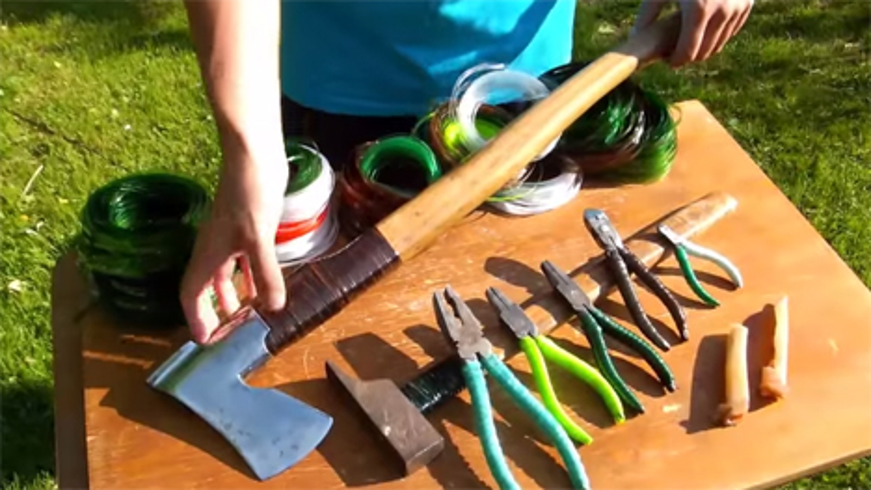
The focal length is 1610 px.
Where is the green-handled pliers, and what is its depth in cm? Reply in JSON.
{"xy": [557, 358], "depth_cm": 129.3}
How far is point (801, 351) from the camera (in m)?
1.33
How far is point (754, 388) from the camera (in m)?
1.30
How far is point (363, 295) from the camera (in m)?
1.36
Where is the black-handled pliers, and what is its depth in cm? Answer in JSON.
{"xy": [609, 328], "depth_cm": 132.9}
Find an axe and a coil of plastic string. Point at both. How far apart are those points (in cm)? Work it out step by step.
Axe: pixel (363, 265), depth ≈ 131.8 cm
Coil of plastic string: pixel (484, 122), depth ≈ 149.0 cm
Gap across the image ≈ 16.7 cm
Depth gap = 149.0 - 131.8 = 17.2 cm
Total distance = √(gap across the image² + depth gap²) = √(16.7² + 17.2²) = 24.0 cm
